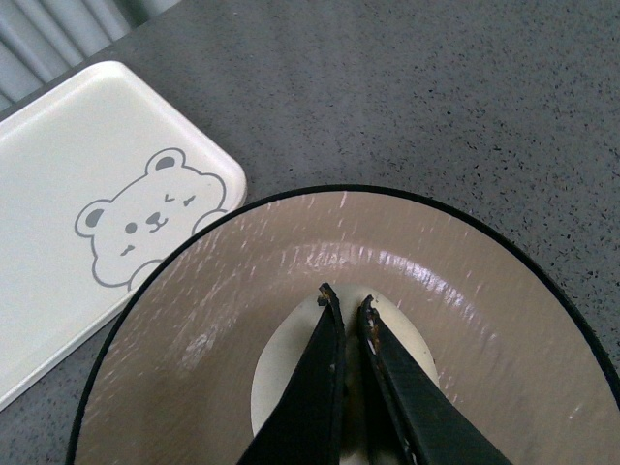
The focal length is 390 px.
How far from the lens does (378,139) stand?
0.285 metres

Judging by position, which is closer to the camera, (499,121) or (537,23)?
(499,121)

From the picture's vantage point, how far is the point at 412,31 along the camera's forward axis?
0.343 meters

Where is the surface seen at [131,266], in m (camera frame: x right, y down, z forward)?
(-0.126, 0.020, 0.272)

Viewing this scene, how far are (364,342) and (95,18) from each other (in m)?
0.493

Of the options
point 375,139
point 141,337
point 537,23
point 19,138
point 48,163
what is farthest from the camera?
point 19,138

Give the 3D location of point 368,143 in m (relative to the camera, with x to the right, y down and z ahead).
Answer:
(0.044, -0.070, 0.285)

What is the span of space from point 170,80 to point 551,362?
0.388m

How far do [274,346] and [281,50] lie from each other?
0.332 meters

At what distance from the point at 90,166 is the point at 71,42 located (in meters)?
0.179

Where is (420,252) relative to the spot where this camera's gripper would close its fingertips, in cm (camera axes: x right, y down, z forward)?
(4.6, -1.4, 8.8)

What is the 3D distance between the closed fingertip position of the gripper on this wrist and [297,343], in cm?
1.4

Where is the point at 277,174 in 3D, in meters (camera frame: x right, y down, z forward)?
(-0.024, -0.047, 0.289)

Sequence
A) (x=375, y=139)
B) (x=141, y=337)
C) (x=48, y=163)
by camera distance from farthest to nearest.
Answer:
(x=48, y=163)
(x=375, y=139)
(x=141, y=337)

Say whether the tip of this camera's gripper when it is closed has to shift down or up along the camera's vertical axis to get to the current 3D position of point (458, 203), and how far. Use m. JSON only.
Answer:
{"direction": "up", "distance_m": 0.043}

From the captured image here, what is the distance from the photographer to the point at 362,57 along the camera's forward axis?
338 mm

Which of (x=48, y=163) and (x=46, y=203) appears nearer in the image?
(x=46, y=203)

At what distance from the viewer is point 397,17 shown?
35.8 centimetres

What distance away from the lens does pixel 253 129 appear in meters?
0.320

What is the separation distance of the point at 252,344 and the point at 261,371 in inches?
3.58

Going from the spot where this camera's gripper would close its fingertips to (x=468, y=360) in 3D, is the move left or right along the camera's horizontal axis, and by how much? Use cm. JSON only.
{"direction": "right", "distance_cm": 6.2}

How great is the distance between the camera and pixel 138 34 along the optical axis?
17.66 inches

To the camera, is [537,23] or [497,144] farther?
[537,23]

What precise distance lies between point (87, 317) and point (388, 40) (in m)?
0.329

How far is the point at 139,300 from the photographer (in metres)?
0.197

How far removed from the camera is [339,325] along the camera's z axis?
87mm

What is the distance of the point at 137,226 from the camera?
0.961ft
